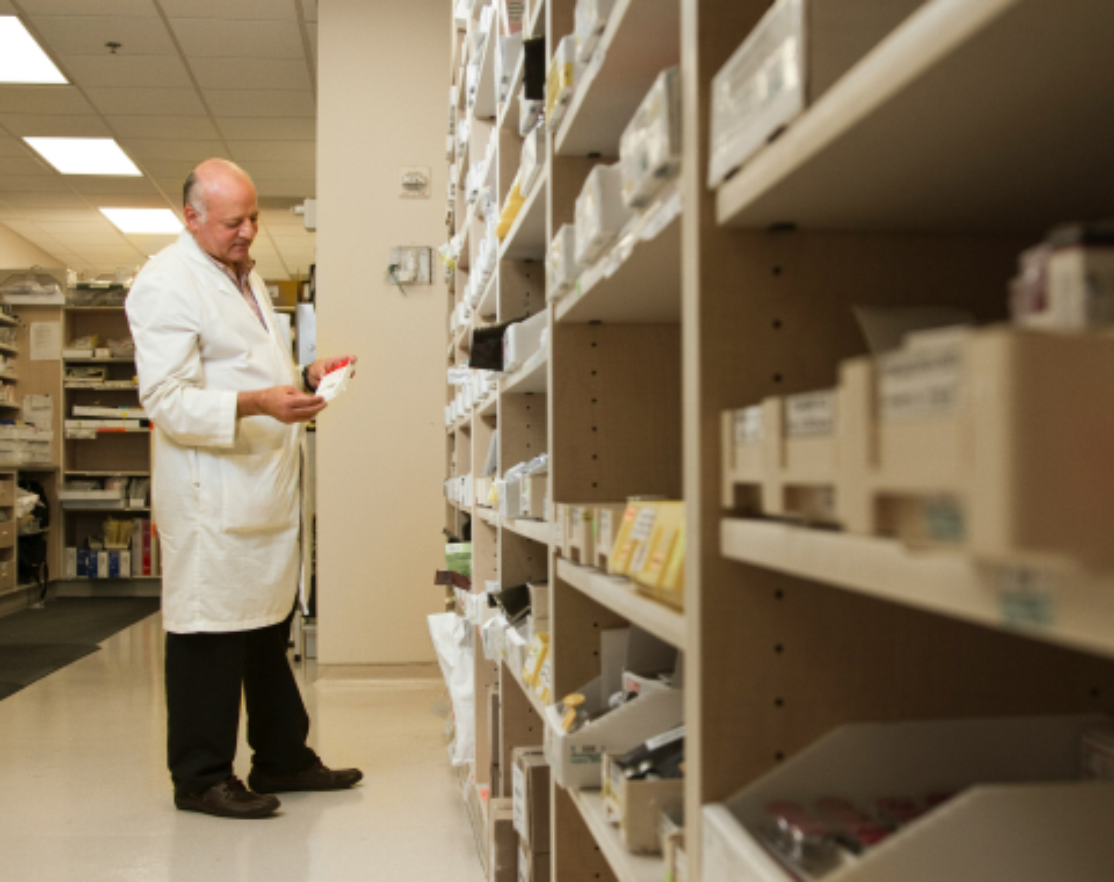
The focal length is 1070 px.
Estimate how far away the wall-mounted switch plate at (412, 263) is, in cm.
525.0
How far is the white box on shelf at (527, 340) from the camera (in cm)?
205.5
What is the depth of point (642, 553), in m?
1.010
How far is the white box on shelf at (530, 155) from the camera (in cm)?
190.8
